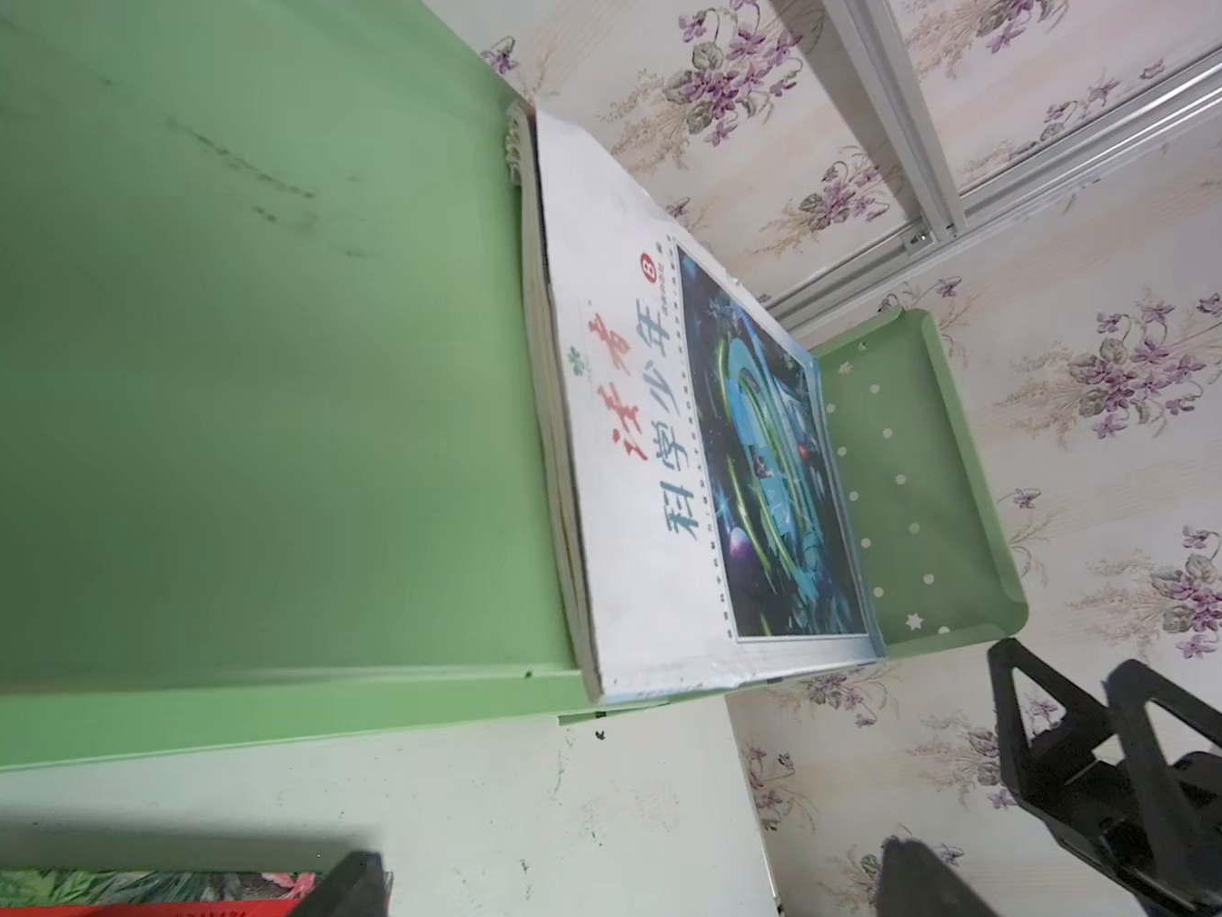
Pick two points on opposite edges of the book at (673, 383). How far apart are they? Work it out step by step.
True size ≈ 19.3 cm
Edges: (631, 176), (736, 686)
Size in the image = √((736 − 631)² + (686 − 176)²) = 521 px
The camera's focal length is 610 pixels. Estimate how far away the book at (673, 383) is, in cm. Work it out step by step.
Distance = focal length × true size / size in the image = 610 × 19.3 / 521 = 22.6 cm
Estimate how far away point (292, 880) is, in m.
0.318
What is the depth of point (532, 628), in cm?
15.7
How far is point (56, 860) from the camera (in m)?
0.276
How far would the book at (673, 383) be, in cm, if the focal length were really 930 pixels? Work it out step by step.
Distance = focal length × true size / size in the image = 930 × 19.3 / 521 = 34.5 cm
